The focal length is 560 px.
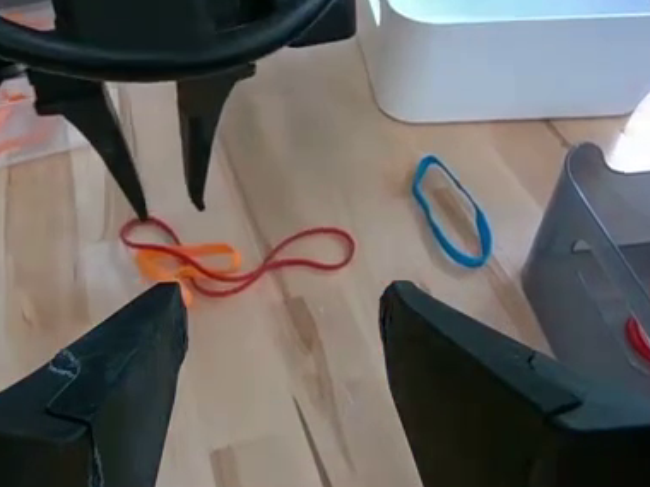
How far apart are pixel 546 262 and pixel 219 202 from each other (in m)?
0.18

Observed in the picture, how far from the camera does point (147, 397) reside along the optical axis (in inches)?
3.01

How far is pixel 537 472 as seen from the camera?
67 millimetres

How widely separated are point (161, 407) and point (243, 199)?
0.25 meters

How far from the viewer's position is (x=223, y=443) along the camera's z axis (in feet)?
0.82

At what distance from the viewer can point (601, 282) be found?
248 mm

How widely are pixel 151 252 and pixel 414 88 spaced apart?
19.2 cm

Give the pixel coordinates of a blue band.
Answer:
[452,211]

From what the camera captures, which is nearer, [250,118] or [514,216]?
[514,216]

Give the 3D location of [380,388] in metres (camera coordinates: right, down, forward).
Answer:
(0.025, 0.068, 0.272)

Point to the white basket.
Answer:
[531, 14]

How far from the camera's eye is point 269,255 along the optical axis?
1.020 ft

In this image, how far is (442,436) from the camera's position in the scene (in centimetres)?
8.7

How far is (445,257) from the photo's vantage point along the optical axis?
0.32m

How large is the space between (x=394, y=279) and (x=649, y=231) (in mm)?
141

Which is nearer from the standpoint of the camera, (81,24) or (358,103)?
(81,24)

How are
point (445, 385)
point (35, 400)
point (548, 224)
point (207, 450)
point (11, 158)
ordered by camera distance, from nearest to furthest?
point (35, 400)
point (445, 385)
point (207, 450)
point (548, 224)
point (11, 158)

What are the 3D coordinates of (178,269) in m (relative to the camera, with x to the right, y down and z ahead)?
(-0.080, 0.014, 0.299)

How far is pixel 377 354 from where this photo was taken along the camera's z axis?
28.3 cm
